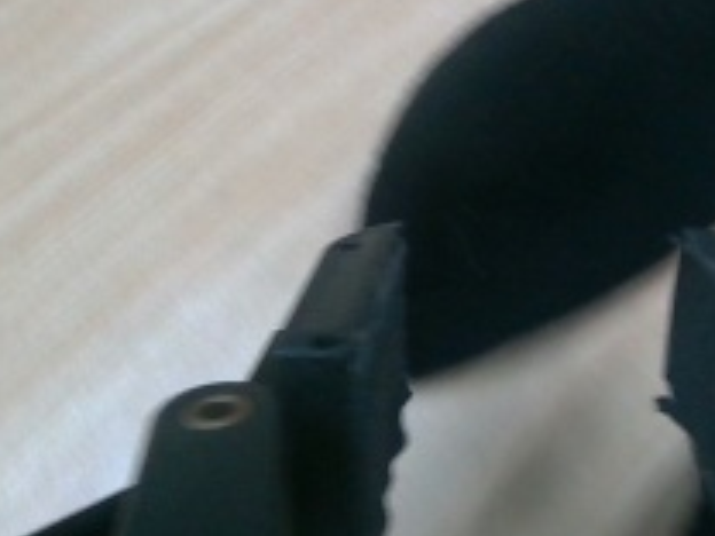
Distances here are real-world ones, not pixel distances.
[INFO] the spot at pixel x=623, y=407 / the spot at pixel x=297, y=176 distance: 0.088 m.
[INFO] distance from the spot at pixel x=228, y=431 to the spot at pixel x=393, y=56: 0.133 m.
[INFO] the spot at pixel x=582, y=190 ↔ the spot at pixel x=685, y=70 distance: 0.039 m.
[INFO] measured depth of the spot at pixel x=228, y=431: 0.070 m.
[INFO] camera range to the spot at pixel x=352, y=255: 0.098 m.
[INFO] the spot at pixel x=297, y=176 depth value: 0.175 m.
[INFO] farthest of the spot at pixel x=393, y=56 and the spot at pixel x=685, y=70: The spot at pixel x=393, y=56.
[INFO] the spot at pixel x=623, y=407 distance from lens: 0.138 m.
